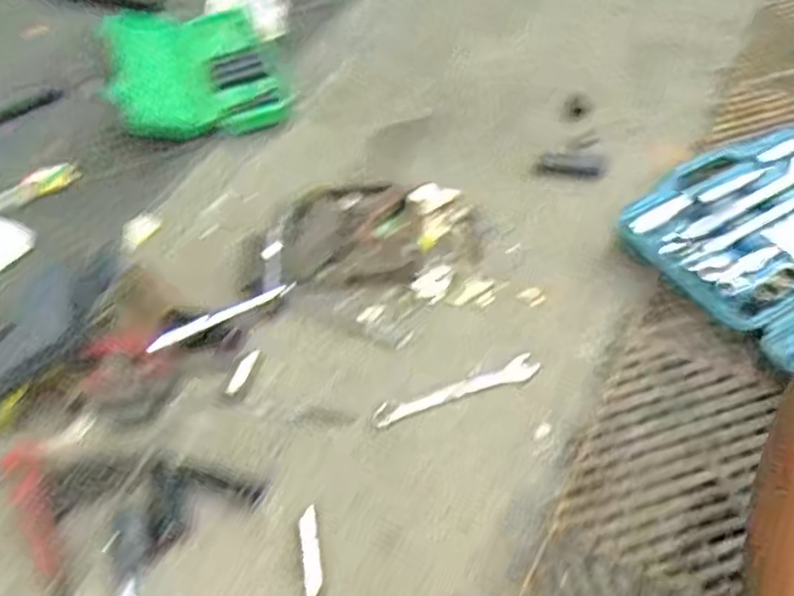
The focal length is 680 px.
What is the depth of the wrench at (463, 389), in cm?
61.5
